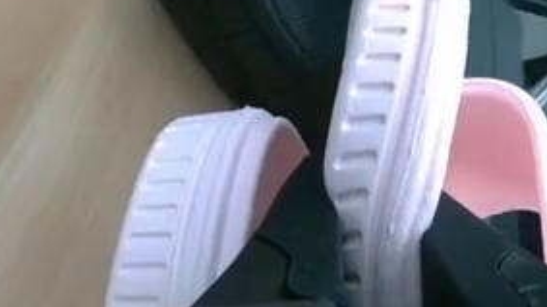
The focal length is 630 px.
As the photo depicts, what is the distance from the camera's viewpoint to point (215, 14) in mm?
193

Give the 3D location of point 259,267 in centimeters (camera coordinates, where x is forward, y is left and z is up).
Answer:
(7.2, 0.1, -1.3)

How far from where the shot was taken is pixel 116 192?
0.627ft

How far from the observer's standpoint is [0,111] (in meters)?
0.32

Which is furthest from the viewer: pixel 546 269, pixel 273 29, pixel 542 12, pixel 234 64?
pixel 542 12

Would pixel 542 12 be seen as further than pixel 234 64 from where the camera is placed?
Yes

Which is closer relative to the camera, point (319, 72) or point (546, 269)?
point (546, 269)

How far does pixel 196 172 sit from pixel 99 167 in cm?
9.3

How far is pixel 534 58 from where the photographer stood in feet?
2.75

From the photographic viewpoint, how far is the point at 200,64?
22.2 centimetres

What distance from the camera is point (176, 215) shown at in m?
0.10

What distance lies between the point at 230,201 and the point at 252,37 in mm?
102

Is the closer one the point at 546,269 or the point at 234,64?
the point at 546,269

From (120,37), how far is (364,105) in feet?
0.42

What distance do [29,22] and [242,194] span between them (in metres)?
0.28

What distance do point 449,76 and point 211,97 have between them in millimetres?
145

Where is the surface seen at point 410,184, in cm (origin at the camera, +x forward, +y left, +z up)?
(8.2, -1.8, -0.4)

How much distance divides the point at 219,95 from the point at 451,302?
0.17 meters

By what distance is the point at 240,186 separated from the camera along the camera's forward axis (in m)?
0.10

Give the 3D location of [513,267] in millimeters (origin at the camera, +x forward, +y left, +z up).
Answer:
(69, -27, -13)

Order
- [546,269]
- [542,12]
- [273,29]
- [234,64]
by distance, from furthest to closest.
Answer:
1. [542,12]
2. [234,64]
3. [273,29]
4. [546,269]

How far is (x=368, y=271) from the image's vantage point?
0.07 metres

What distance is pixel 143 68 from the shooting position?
0.20 m
